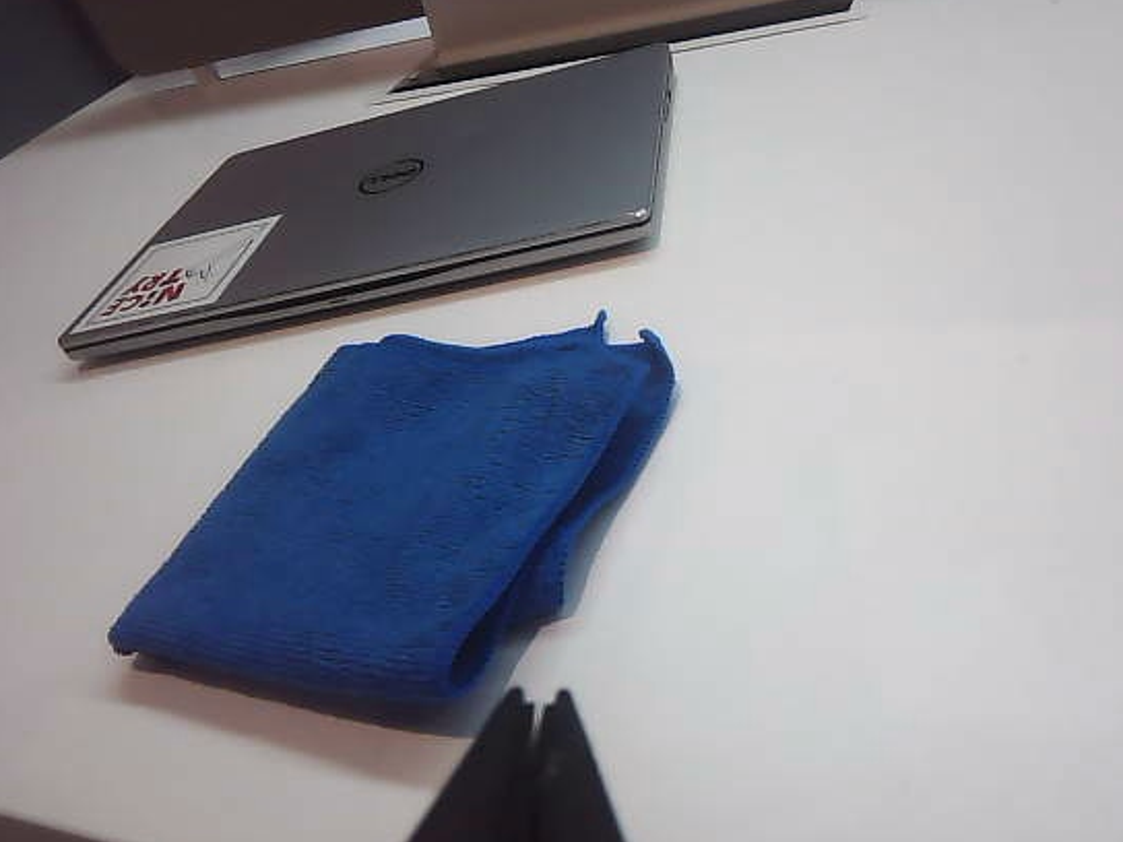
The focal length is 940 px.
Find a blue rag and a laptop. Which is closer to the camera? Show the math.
Blue rag: at (399, 523), depth: about 29.8 cm
Laptop: at (523, 172), depth: about 50.3 cm
Depths: 29.8 < 50.3
Closer: blue rag
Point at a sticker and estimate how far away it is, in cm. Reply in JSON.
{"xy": [184, 273], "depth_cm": 51.7}
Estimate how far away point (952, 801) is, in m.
0.20
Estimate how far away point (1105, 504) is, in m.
0.25
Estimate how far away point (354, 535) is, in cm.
30.1
